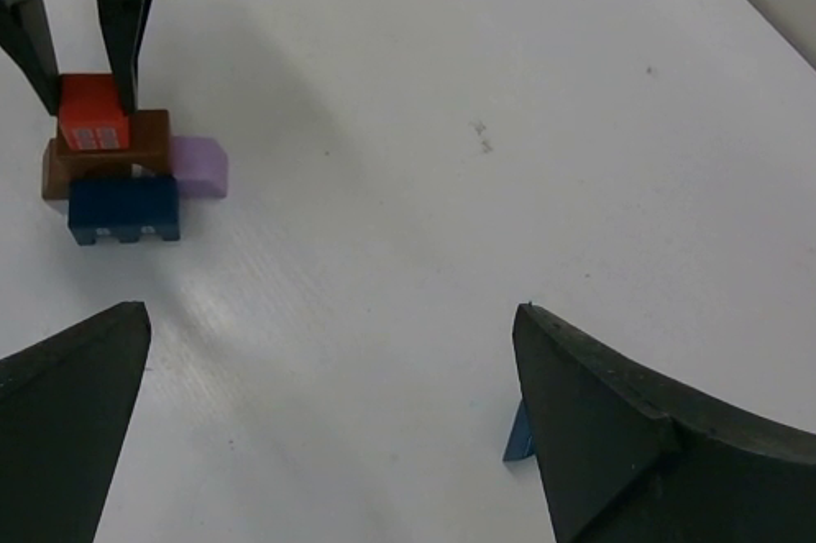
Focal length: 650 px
With the camera unmoved, the horizontal direction the brown block located at <151, 140> must move in to be centred is right.
Toward the red cube located at <92, 110>, the blue block located at <125, 209> must move in the image in this vertical direction: up.
The correct sideways move for the gripper to line up with the blue block located at <125, 209> is to the left.
Direction to move the gripper sideways, away from the purple block located at <202, 166>: right.
